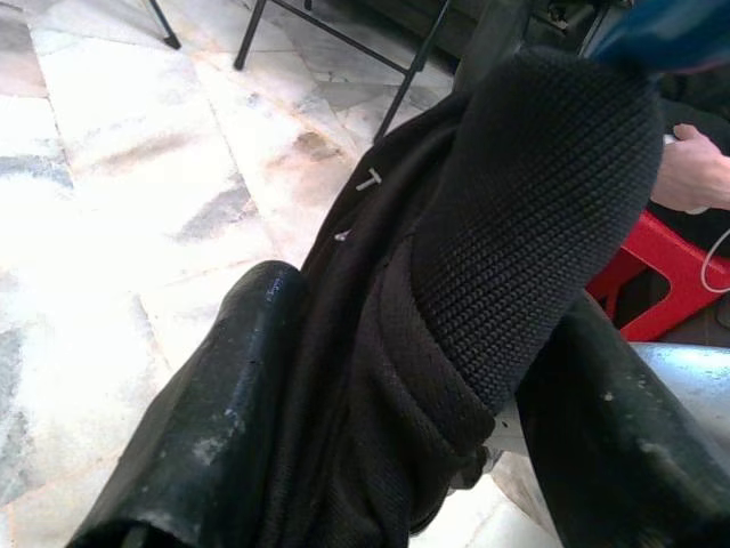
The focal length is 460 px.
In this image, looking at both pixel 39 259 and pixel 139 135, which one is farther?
pixel 139 135

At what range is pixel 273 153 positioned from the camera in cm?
105.3

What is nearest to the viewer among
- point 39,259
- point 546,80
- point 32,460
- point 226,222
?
point 546,80

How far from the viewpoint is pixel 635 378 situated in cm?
6.2

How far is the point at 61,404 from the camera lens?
664 mm

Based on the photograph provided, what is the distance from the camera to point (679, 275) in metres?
0.728

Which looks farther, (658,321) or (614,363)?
(658,321)

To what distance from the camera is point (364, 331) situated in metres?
0.069

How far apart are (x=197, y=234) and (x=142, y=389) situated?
311 mm

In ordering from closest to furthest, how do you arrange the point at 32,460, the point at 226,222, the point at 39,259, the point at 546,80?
the point at 546,80
the point at 32,460
the point at 39,259
the point at 226,222

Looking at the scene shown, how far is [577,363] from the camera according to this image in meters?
0.067

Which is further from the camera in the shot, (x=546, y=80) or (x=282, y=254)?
(x=282, y=254)

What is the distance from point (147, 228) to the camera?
85.4 centimetres

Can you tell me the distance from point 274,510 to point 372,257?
50mm

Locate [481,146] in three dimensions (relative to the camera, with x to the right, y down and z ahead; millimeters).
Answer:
(16, -18, 62)

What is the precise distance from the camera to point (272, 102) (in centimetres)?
113.5

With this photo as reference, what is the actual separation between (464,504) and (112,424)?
59.4cm

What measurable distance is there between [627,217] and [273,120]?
1139 mm

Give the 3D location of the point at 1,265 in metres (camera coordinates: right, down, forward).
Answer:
(-0.589, -0.017, 0.732)

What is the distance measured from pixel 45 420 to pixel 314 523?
0.756 m

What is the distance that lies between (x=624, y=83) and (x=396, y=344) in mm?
43

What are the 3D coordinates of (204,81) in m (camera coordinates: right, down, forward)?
(-0.388, -0.465, 1.090)

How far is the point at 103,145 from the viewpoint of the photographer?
35.77 inches
